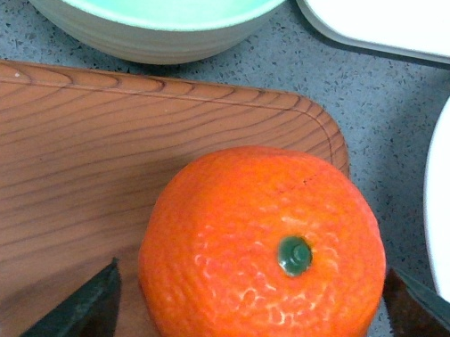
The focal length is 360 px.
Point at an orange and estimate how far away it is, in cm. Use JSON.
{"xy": [262, 267], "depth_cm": 7.8}
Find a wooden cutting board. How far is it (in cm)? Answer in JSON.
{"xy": [29, 192], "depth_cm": 13.7}
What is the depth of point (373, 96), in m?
0.200
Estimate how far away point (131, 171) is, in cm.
14.8
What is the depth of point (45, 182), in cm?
13.9
